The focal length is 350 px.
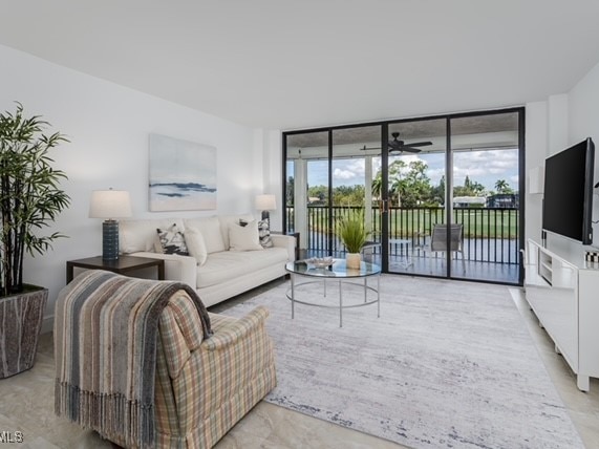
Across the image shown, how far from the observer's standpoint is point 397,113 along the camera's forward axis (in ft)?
16.4

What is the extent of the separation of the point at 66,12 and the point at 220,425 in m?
2.68

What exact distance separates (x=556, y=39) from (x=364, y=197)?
340 centimetres

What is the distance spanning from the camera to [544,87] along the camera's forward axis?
398 centimetres

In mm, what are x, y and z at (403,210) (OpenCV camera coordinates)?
(1712, -235, 5857)

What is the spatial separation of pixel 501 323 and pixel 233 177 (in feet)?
13.2

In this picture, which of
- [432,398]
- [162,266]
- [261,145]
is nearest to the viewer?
[432,398]

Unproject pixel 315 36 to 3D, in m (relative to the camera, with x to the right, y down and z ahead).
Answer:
(0.12, -1.43, 2.66)

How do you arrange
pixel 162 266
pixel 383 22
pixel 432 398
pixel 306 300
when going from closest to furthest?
pixel 432 398 < pixel 383 22 < pixel 162 266 < pixel 306 300

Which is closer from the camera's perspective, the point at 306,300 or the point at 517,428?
the point at 517,428

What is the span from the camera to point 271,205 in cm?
568

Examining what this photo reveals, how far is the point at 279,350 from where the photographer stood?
2.62 m

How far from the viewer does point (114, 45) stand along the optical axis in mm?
2730

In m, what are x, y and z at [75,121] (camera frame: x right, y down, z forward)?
(-2.11, -0.97, 3.20)

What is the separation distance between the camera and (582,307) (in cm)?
216

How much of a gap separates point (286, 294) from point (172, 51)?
9.10 ft

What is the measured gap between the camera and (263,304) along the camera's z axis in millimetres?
3786

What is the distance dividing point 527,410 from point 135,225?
3.49 meters

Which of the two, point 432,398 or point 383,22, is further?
point 383,22

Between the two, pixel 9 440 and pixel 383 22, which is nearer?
pixel 9 440

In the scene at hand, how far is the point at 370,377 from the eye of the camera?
2.25 m

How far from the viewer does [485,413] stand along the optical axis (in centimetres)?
187

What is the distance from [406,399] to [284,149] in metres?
4.78
